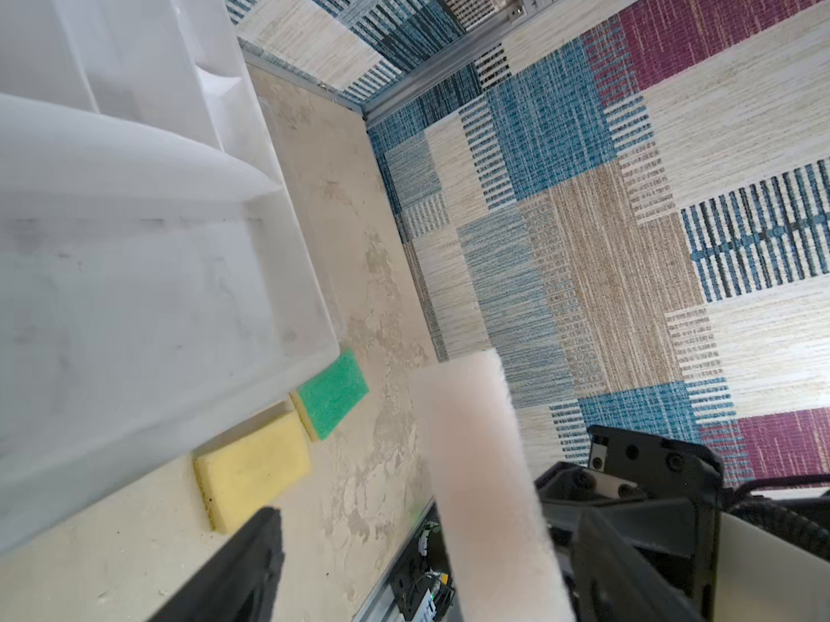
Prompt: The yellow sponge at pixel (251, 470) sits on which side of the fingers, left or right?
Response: Left!

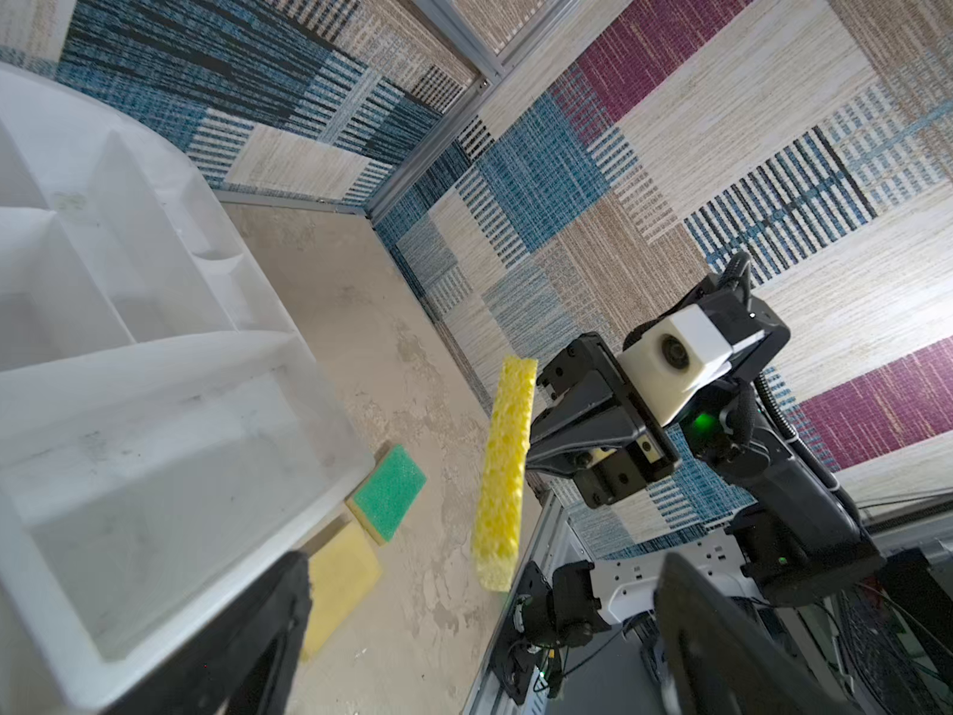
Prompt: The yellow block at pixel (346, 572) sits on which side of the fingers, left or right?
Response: Left!

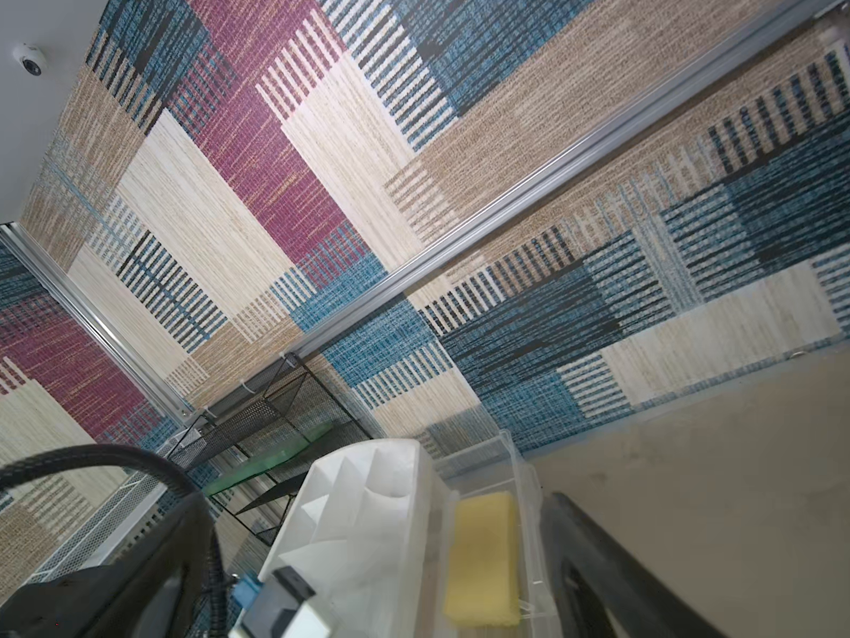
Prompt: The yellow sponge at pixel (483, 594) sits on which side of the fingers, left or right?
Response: Right!

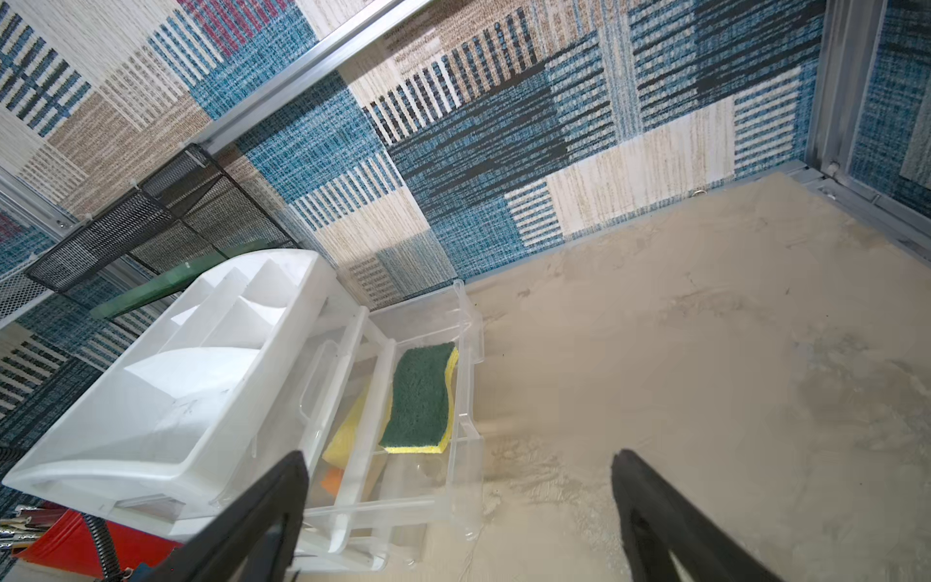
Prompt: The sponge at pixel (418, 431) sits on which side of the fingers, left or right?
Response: Left!

